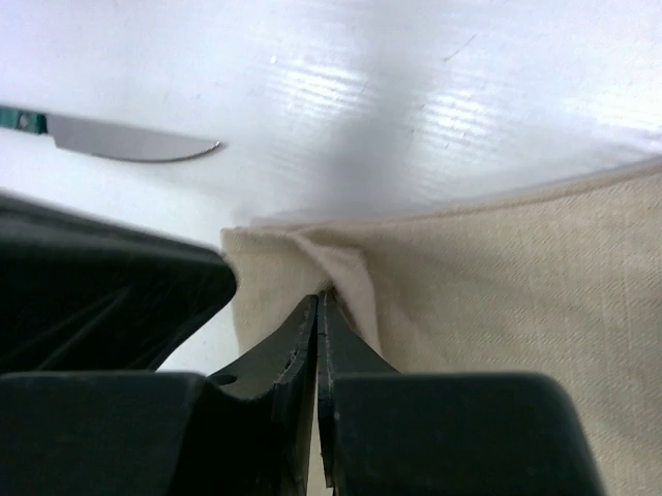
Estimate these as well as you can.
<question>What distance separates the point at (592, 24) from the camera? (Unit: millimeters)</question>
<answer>120 millimeters</answer>
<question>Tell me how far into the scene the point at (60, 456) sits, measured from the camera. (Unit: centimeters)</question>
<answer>3.0 centimeters</answer>
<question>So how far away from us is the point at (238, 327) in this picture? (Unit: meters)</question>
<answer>0.191 meters</answer>
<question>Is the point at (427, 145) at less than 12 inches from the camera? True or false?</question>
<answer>True</answer>
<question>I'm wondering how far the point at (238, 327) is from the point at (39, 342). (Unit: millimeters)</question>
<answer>108 millimeters</answer>
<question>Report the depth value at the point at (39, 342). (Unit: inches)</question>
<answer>3.4 inches</answer>
